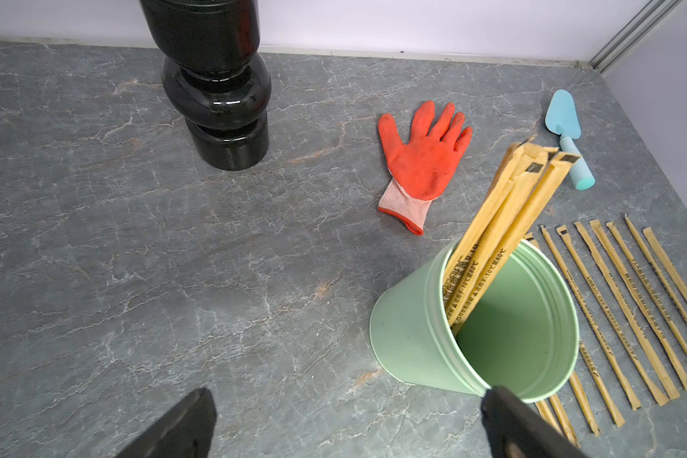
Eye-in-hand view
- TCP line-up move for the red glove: Right by 117 mm, up by 7 mm.
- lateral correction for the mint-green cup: Right.
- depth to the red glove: 403 mm.
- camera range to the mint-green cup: 235 mm.
